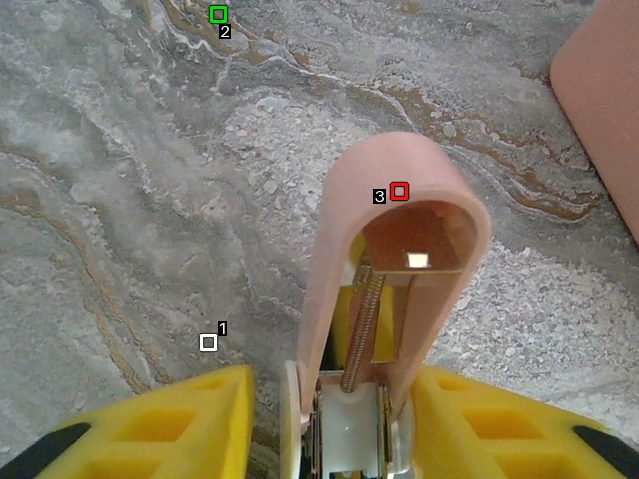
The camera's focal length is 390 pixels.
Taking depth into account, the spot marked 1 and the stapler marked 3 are 75 millimeters apart.
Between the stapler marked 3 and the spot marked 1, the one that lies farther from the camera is the spot marked 1.
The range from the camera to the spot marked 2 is 127 millimeters.
